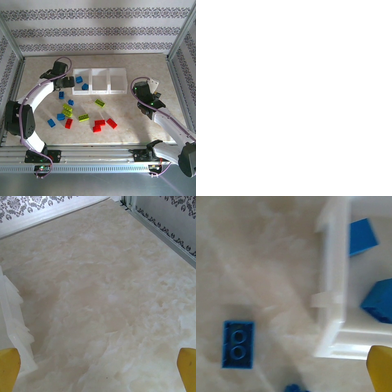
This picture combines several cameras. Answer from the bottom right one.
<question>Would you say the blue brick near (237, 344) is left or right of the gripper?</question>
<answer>left</answer>
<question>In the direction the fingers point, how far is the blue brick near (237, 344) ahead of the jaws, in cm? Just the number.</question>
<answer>8.1</answer>
